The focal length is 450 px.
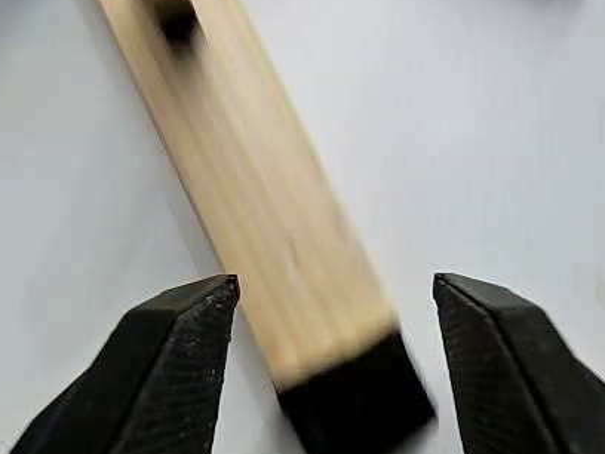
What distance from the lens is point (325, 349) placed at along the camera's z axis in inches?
4.87

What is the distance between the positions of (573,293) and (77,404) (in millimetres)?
134

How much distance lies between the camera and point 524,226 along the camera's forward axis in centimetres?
14.0

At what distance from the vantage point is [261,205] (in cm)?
13.5

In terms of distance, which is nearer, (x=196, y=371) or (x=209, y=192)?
(x=196, y=371)

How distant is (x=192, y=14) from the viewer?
5.85 inches

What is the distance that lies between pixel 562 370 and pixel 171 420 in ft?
0.184

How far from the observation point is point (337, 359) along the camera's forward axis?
123 millimetres

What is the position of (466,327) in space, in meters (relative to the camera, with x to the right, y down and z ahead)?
(0.029, 0.018, 0.077)

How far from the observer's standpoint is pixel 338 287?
129 millimetres

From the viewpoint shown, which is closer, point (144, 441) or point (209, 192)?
point (144, 441)

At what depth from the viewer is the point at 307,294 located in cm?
12.8

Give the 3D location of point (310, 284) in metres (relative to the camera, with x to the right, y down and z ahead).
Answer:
(0.002, 0.017, 0.129)

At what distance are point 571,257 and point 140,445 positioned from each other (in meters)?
0.133

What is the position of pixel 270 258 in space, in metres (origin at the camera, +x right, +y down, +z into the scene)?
(-0.009, 0.009, 0.131)

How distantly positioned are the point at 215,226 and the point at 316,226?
3.0 centimetres

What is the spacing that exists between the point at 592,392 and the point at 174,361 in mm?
58

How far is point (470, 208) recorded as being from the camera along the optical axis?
14.2cm

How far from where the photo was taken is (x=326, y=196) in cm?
13.7

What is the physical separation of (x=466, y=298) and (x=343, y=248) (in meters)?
0.056
